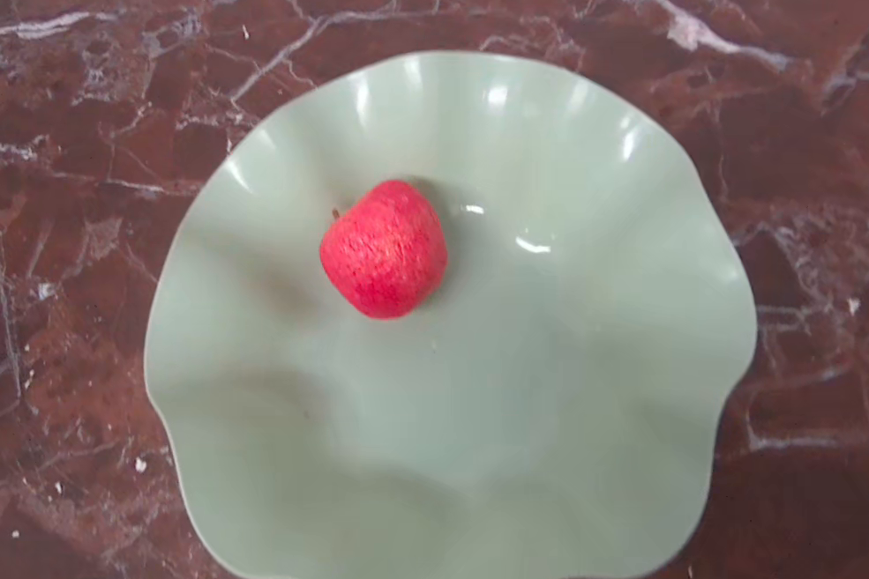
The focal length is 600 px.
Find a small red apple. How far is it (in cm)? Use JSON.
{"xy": [384, 243], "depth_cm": 25.5}
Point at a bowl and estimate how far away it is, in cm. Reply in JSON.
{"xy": [454, 456], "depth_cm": 25.5}
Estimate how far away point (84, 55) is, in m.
0.430
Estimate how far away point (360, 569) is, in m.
0.197
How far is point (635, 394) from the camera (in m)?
0.224
